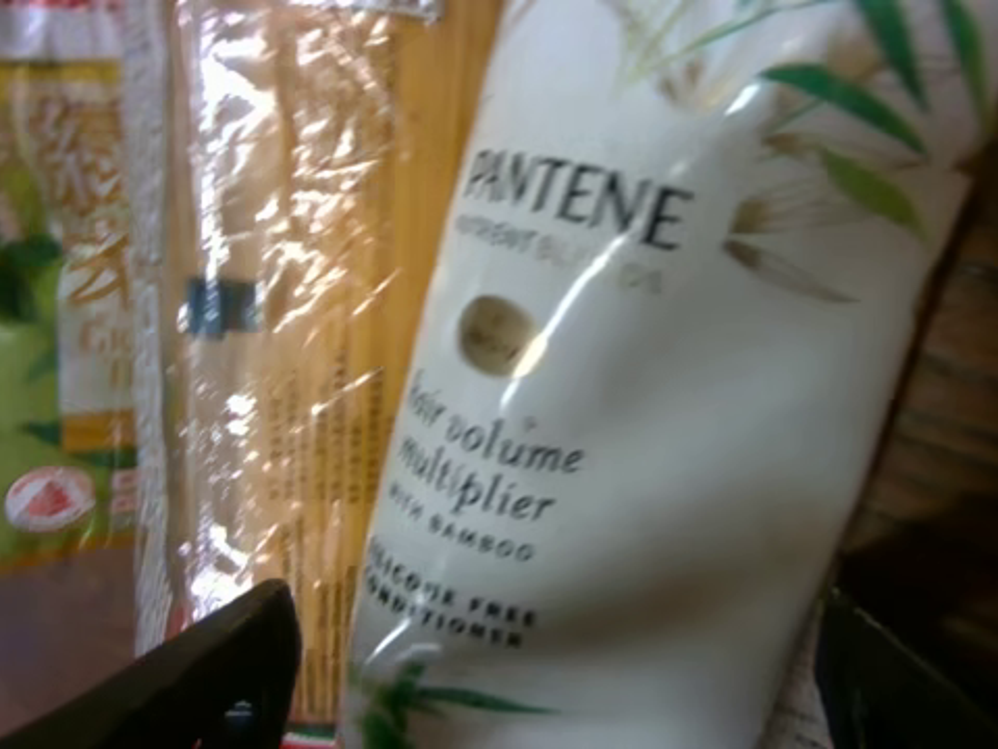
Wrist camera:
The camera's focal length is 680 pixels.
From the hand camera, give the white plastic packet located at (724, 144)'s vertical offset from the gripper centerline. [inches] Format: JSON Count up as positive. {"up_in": 2.5}
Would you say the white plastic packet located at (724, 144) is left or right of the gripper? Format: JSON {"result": "right"}
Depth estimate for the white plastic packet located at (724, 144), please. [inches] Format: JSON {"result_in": 2.5}
